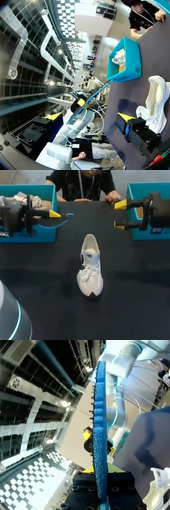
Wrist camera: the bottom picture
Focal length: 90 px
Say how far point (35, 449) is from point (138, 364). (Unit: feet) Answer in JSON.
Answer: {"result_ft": 28.3}
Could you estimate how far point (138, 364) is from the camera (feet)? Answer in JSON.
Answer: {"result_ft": 6.3}
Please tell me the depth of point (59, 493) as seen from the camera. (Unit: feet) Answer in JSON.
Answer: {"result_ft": 18.7}
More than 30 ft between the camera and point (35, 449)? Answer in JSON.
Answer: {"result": false}
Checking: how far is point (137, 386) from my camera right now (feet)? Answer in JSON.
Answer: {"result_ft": 6.7}
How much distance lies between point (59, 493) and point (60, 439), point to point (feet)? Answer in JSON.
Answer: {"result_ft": 16.0}
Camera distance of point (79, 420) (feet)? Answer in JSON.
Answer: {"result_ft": 8.1}
